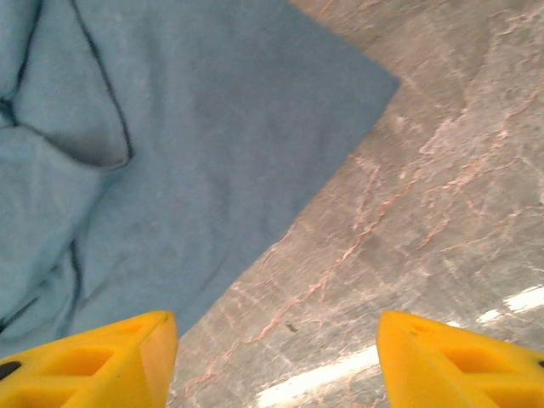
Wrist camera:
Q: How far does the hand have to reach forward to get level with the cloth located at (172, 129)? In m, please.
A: 0.129
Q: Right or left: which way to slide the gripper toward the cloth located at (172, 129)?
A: left
